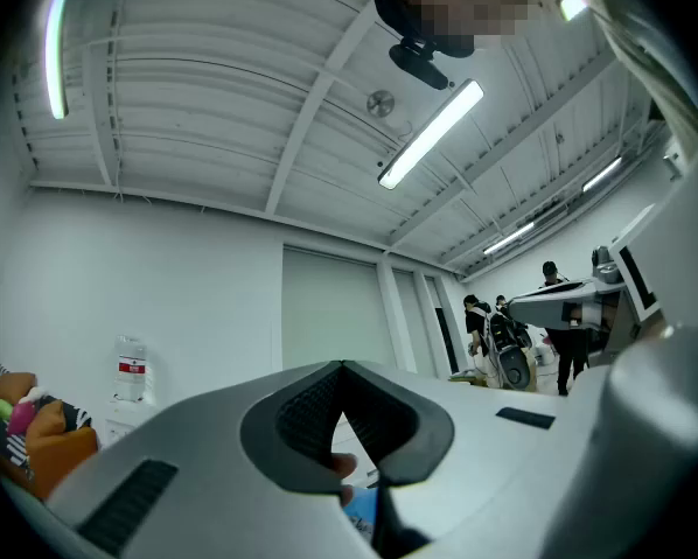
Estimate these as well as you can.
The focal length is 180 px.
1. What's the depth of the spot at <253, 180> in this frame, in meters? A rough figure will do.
Approximately 1.34 m
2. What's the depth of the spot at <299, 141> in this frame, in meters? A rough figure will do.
Approximately 1.06 m
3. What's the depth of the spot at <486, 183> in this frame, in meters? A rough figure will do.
Approximately 1.73 m
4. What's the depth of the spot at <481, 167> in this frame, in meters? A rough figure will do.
Approximately 1.45 m
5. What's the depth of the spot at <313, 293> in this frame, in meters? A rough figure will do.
Approximately 1.90 m
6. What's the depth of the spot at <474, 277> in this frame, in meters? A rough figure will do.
Approximately 3.80 m
